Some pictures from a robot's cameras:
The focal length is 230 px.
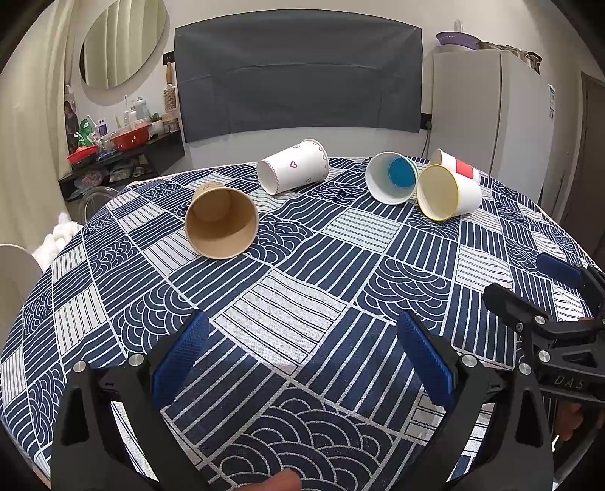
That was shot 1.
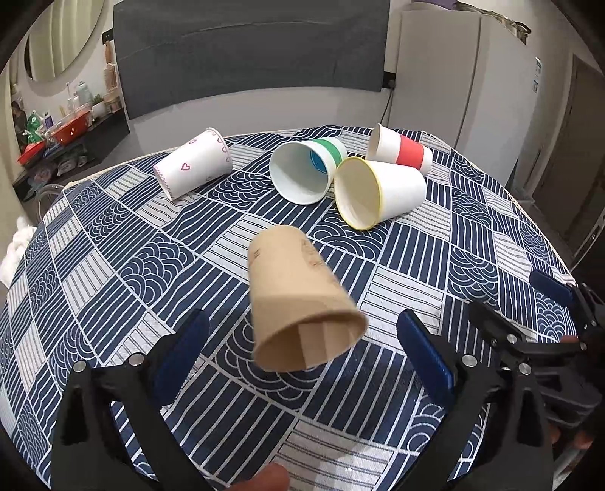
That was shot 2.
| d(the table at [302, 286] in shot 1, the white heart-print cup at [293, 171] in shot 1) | 7 inches |
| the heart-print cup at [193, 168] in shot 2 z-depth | 10 inches |
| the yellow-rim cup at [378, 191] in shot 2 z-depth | 8 inches |
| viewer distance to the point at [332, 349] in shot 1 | 6 inches |
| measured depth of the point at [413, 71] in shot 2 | 28 inches |
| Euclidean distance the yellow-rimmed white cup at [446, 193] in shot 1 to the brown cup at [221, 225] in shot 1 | 11 inches |
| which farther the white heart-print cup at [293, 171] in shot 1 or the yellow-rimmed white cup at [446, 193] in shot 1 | The white heart-print cup |
